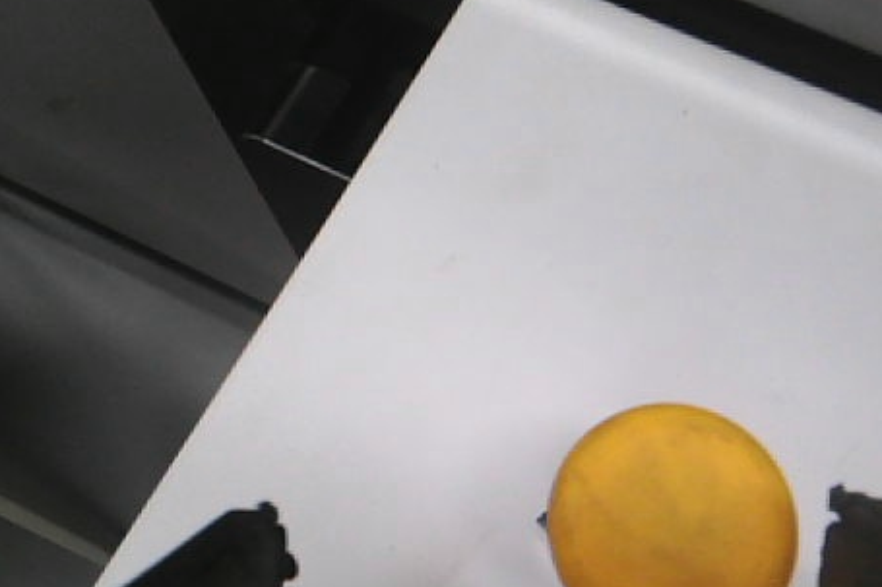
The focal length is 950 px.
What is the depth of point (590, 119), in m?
0.252
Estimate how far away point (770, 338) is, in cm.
23.3
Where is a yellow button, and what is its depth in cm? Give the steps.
Position in the image: (671, 506)
Edges: (554, 559), (791, 500)
Size in pixels = √((791 - 554)² + (559 - 500)²) = 244 px
Real size ≈ 3.8 cm
Distance from the camera = focal length · real size / size in pixels = 950 · 3.8 / 244 = 14.8 cm
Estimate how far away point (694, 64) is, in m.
0.258
